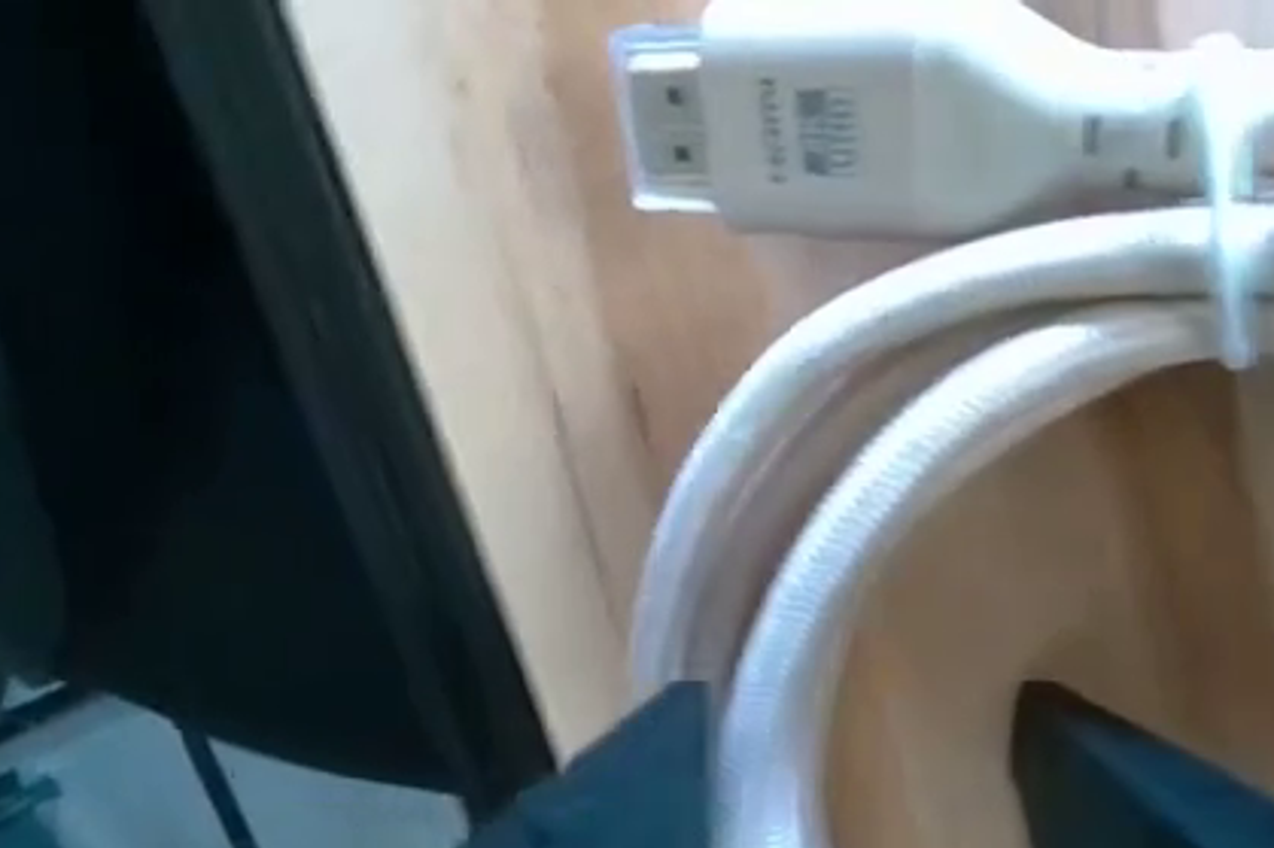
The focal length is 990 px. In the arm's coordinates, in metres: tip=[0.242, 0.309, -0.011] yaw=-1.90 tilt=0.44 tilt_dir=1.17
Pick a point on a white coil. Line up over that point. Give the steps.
White coil: at (782, 700)
Going straight down, the gripper lands at: (882, 713)
Gap right in the picture ≈ -0.003 m
Gap up in the picture ≈ 0.011 m
Picture right, in the arm's axes = (cos(yaw), sin(yaw)) = (cos(-1.90), sin(-1.90)) = (-0.323, -0.946)
Picture up, in the arm's axes = (-sin(yaw), cos(yaw)) = (0.946, -0.323)
Move = gap right × picture right + gap up × picture up = -0.003 × (-0.323, -0.946) + 0.011 × (0.946, -0.323) = (0.011, -0.001) m
Target = tip + move = (0.242, 0.309) + (0.011, -0.001) = (0.253, 0.308) m
Distance to move = √(0.011² + (-0.001)²) = 0.011 m
Already lined up (within 0.02 m)? 0.011 < 0.02, so yes
